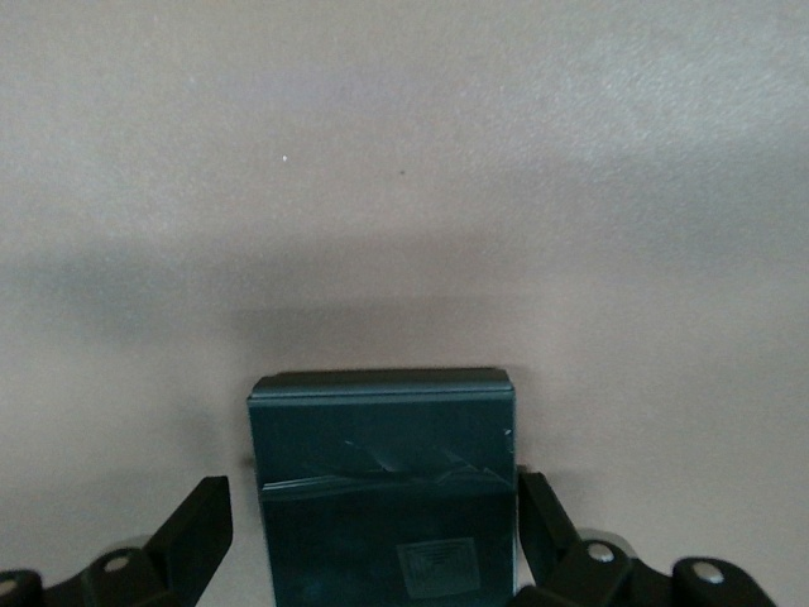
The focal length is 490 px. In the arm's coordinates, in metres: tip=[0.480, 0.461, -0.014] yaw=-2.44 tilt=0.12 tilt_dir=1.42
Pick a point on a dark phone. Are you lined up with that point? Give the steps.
Dark phone: pixel (386, 487)
Where the gripper would land: (375, 483)
Gap right in the image ≈ 0.008 m
Gap up in the image ≈ 0.017 m
Image right, in the arm's axes = (cos(yaw), sin(yaw)) = (cos(-2.44), sin(-2.44)) = (-0.764, -0.645)
Image up, in the arm's axes = (-sin(yaw), cos(yaw)) = (0.645, -0.764)
Move = gap right × image right + gap up × image up = 0.008 × (-0.764, -0.645) + 0.017 × (0.645, -0.764) = (0.005, -0.018) m
New position = tip + move = (0.480, 0.461) + (0.005, -0.018) = (0.485, 0.443) m
Length of the move = √(0.005² + (-0.018)²) = 0.019 m
Lined up (within 0.02 m)? 0.019 < 0.02, so yes
